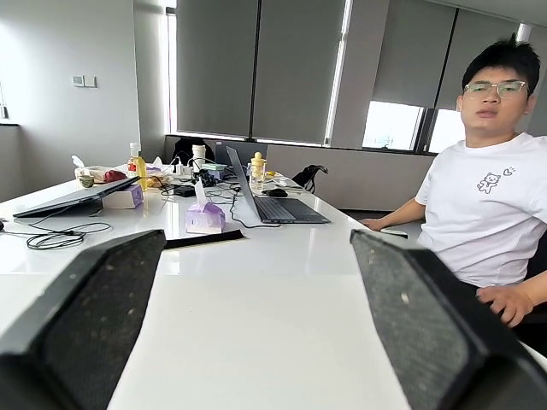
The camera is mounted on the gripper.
### Could you tell me how far apart the point at (403,388) and the point at (138,320) really are? Report lengths in centimeters. Number only.
8.0

### Quick one: depth of the point at (246,354)? Report lengths in centimeters. Number only.
32.3

### How far do you reckon the point at (384,341) is from the point at (516,255)? Report lengths in centimeters. Number only.
100.6

### The point at (138,320) — depth? Report lengths in centimeters. Number only.
8.3

### Depth to the point at (268,190), please. Report lengths in centimeters. Number only.
129.8

### From this vantage point, how far off is the point at (403,388)? Report lengths in centimeters. Number only.
7.0

### Give me the direct distance from the point at (408,205) to the point at (246,354). Report lengths in centimeters. Number only.
100.9

